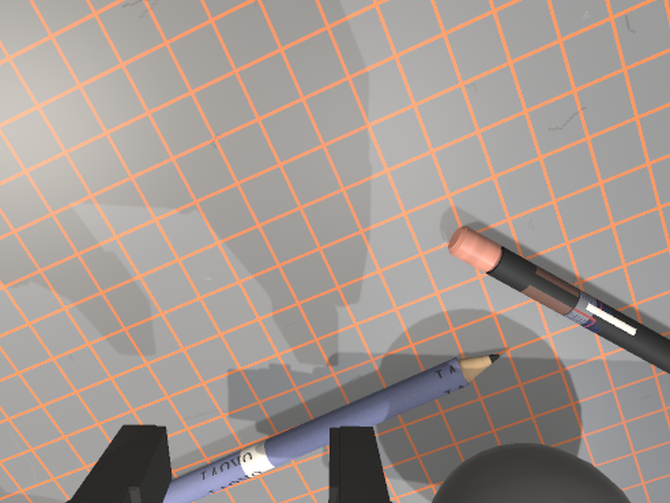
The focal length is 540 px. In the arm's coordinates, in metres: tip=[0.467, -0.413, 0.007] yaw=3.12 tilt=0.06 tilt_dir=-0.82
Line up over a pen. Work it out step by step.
Pen: at (319, 430)
Going straight down, the gripper lands at: (266, 393)
Error right in the picture: about 0.015 m
Error up in the picture: about -0.007 m
Picture right, in the arm's axes = (cos(yaw), sin(yaw)) = (cos(3.12), sin(3.12)) = (-1.000, 0.022)
Picture up, in the arm's axes = (-sin(yaw), cos(yaw)) = (-0.022, -1.000)
Move = error right * picture right + error up * picture up = 0.015 * (-1.000, 0.022) + (-0.007) * (-0.022, -1.000) = (-0.015, 0.007) m
Target = tip + move = (0.467, -0.413) + (-0.015, 0.007) = (0.452, -0.406) m
Length of the move = sqrt((-0.015)^2 + 0.007^2) = 0.017 m
Lined up already (within 0.02 m)? 0.017 < 0.02, so yes
